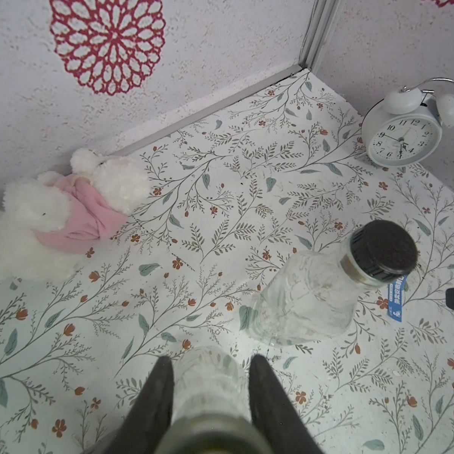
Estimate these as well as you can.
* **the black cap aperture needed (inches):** 1
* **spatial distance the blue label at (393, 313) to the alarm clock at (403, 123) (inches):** 11
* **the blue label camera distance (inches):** 14
